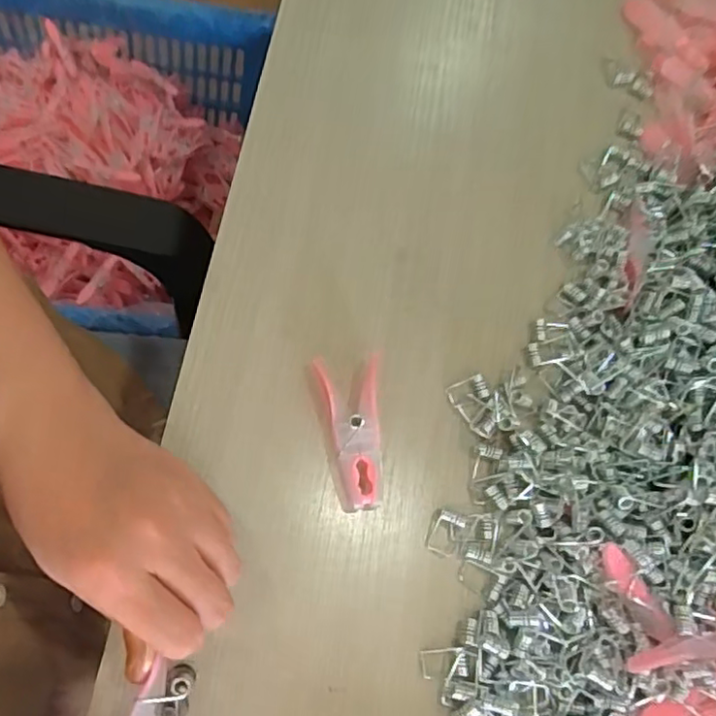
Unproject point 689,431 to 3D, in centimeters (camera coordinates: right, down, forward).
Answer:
(16.8, 4.3, 35.2)

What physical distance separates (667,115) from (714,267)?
124 mm

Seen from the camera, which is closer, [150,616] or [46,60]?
[150,616]

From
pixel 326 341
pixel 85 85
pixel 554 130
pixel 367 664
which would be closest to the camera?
pixel 367 664

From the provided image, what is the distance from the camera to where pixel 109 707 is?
0.24 metres

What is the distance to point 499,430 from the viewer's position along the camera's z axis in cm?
34.2

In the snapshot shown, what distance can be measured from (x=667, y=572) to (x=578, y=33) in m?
0.36

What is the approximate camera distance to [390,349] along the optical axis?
0.34 meters

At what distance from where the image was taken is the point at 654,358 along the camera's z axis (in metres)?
0.37

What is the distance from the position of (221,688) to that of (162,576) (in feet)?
0.26

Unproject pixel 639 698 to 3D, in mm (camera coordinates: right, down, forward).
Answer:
(130, 163, 294)

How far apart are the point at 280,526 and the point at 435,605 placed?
8.6cm

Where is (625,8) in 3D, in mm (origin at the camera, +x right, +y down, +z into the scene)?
(172, -228, 493)

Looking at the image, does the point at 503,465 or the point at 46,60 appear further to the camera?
the point at 46,60

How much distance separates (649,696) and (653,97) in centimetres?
37.3

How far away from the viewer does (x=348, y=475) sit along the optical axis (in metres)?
0.31

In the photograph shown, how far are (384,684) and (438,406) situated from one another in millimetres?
144

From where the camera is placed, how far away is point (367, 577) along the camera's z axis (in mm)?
293

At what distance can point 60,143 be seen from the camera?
725 mm

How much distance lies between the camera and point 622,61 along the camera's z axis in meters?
0.48

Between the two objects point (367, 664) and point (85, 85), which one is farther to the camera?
point (85, 85)

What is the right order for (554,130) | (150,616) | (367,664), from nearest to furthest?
1. (150,616)
2. (367,664)
3. (554,130)

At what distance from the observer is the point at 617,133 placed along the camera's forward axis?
45.1cm
